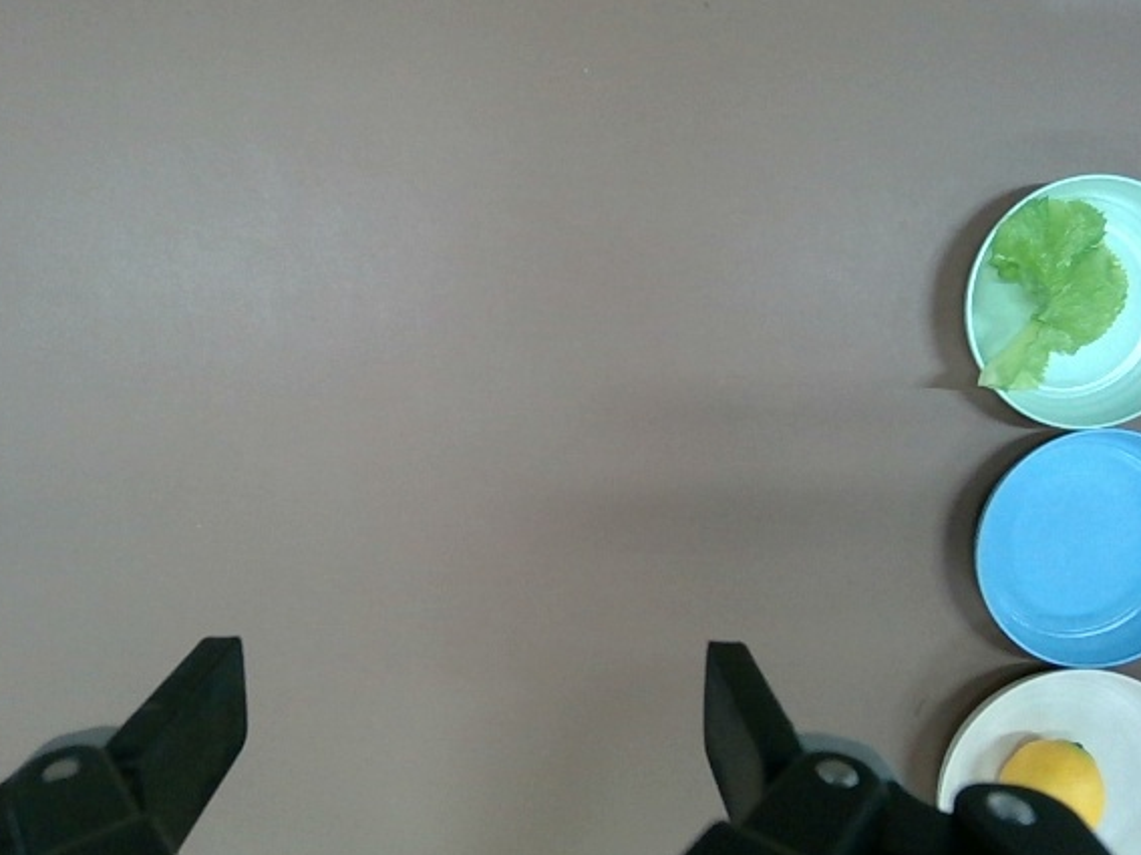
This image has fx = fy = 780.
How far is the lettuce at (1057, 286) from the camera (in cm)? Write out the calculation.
Real size ~ 12.0 cm
Edges: (1051, 355), (1065, 201)
Size in pixels = sqrt((1065 - 1051)**2 + (355 - 201)**2) = 155 px
Depth = focal length * real size / size in pixels = 780 * 12.0 / 155 = 60.4 cm
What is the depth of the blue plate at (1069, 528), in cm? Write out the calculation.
Real size ~ 19.1 cm
Edges: (1068, 435), (1068, 664)
Size in pixels = 664 - 435 = 229 px
Depth = focal length * real size / size in pixels = 780 * 19.1 / 229 = 65.1 cm
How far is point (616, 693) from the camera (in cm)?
64.8
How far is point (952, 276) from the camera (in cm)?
62.5
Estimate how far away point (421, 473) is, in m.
0.628
